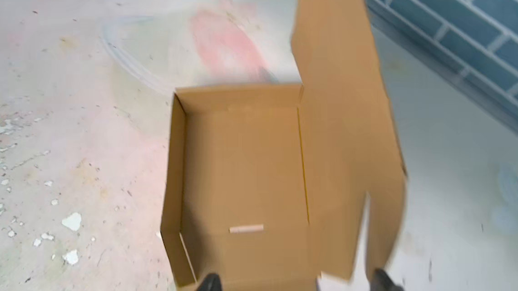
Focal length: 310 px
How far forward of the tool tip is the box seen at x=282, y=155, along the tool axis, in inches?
I'd say 11 in.

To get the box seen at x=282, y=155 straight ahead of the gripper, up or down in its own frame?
It's down in the gripper's frame.

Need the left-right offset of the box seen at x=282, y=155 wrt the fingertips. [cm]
About 1 cm left, I think.

